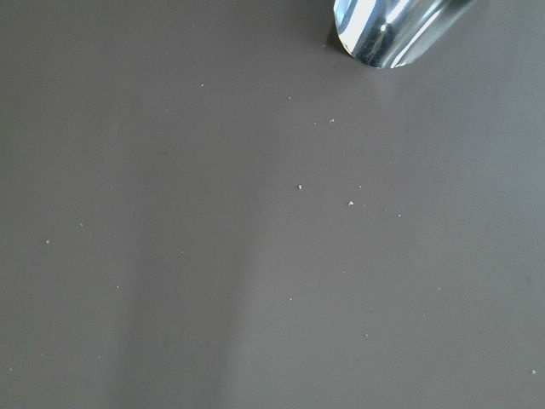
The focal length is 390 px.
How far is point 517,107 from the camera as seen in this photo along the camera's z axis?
11.14 inches

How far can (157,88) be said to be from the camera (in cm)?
30.0

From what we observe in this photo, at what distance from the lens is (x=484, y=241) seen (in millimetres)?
292

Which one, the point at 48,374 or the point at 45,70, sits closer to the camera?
the point at 45,70

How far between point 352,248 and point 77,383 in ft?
0.821

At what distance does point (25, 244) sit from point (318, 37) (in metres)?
0.281

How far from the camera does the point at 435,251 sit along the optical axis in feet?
0.968

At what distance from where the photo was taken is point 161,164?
0.304 metres

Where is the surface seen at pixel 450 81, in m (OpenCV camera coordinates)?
(0.128, -0.088, 0.285)

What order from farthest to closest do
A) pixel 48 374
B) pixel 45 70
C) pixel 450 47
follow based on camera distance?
pixel 48 374, pixel 45 70, pixel 450 47

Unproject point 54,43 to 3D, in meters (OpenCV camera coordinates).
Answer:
(-0.168, -0.123, 0.302)

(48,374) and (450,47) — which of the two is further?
(48,374)

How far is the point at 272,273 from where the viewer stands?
1.000 ft

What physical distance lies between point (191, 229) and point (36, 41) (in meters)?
0.188

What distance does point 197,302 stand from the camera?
311mm

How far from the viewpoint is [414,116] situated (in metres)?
0.289

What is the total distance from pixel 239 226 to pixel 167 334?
0.106 m

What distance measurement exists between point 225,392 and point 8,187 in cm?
23.9

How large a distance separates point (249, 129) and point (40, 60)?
0.563ft

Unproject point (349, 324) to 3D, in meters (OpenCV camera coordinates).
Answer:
(0.059, 0.093, 0.304)

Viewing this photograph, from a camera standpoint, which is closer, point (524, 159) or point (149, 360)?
point (524, 159)

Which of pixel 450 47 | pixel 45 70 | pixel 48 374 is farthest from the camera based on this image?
pixel 48 374

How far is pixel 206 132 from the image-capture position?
30.0 centimetres
